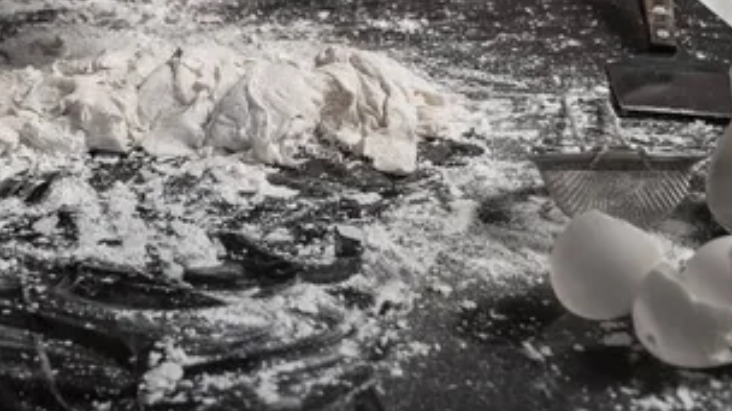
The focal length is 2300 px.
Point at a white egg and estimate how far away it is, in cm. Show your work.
Pixel: (600, 265)
Edges: (564, 306), (636, 229)
Apparent size = √((636 − 564)² + (306 − 229)²) = 105 px
Physical size ≈ 4.9 cm
Depth = focal length × physical size / apparent size = 2300 × 4.9 / 105 = 107.3 cm
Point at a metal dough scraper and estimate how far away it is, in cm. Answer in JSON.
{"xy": [663, 58], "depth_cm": 139.0}
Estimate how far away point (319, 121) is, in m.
1.279
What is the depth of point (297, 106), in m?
1.273
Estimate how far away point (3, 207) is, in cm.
119.3
